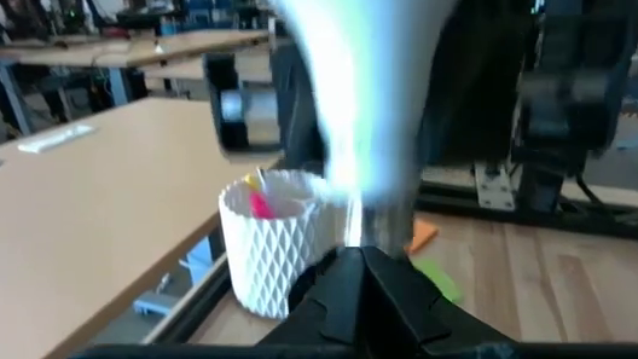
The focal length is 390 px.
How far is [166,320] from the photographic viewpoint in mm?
392

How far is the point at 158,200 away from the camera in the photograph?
707mm

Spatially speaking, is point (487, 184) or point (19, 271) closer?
point (19, 271)

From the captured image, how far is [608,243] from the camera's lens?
20.26 inches

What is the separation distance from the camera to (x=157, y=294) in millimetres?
514

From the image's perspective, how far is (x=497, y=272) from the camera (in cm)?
46.5

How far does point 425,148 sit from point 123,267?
53.2 cm

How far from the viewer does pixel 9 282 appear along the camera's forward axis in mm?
506

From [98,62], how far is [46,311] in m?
2.070

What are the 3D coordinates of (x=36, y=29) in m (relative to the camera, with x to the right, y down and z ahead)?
(-2.031, -1.077, 2.894)

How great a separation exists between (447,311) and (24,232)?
0.737 meters

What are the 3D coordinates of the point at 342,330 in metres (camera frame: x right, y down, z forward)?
(0.004, 0.024, 0.060)

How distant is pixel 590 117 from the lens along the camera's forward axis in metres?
0.156

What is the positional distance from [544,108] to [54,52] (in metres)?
2.968

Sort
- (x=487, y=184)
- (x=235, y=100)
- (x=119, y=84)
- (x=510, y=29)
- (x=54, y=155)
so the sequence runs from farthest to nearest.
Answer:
(x=119, y=84), (x=54, y=155), (x=487, y=184), (x=235, y=100), (x=510, y=29)

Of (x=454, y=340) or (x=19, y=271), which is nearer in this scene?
(x=454, y=340)

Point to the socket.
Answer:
[365, 232]

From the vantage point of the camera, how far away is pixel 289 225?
357 millimetres
